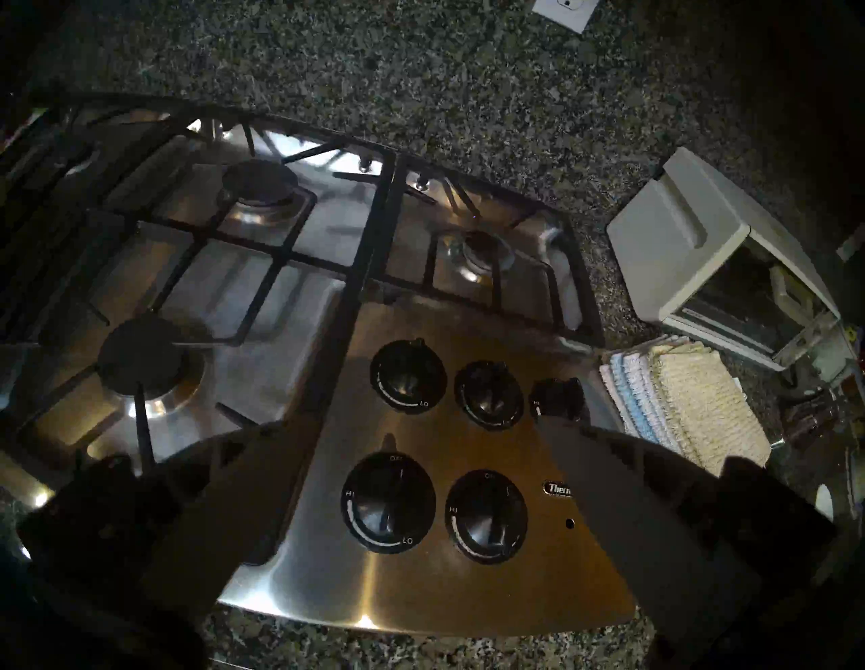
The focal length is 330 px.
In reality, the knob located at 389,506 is 6.7 cm wide.
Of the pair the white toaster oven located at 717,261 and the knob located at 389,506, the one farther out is the white toaster oven.
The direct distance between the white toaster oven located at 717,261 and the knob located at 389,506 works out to 43.4 cm.
